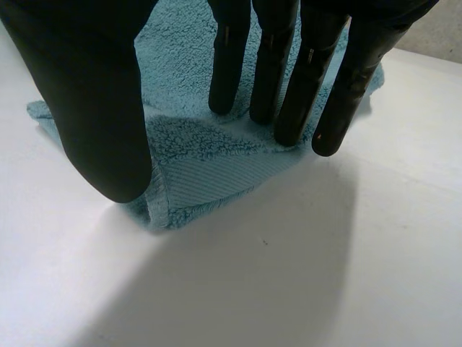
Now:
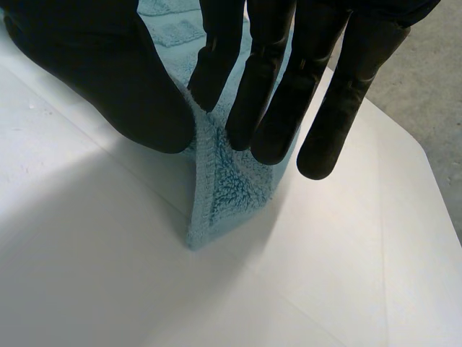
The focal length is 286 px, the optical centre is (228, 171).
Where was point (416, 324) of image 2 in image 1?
out of view
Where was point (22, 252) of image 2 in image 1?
out of view
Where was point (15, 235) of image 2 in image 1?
out of view
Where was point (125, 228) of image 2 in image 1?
out of view
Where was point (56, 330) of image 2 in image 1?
out of view
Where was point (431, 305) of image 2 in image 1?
out of view
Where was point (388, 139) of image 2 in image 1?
out of view
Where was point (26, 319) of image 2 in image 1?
out of view
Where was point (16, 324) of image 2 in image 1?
out of view
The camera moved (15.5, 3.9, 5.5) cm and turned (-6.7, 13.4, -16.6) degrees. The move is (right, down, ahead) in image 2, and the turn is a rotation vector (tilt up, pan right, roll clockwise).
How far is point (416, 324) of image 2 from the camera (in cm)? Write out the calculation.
Match in image 1: out of view, so can't triangulate
Depth ≈ 18.5 cm
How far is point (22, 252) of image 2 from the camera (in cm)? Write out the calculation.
Match in image 1: out of view, so can't triangulate
Depth ≈ 9.5 cm
